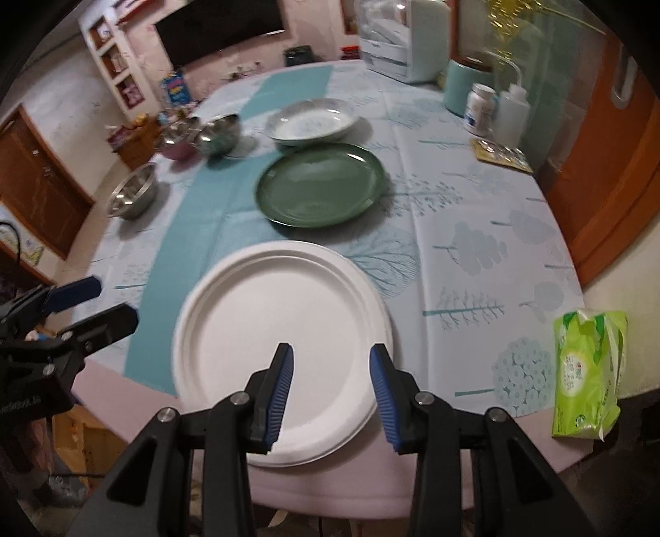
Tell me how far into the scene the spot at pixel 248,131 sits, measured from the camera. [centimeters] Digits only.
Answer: 45.2
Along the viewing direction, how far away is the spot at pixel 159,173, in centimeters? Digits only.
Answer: 45.0
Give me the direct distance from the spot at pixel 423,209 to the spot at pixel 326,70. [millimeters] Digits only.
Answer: 696
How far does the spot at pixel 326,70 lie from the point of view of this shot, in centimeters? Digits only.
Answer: 60.6
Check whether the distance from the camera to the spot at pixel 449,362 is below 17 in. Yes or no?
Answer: Yes
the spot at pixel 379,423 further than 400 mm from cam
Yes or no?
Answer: No
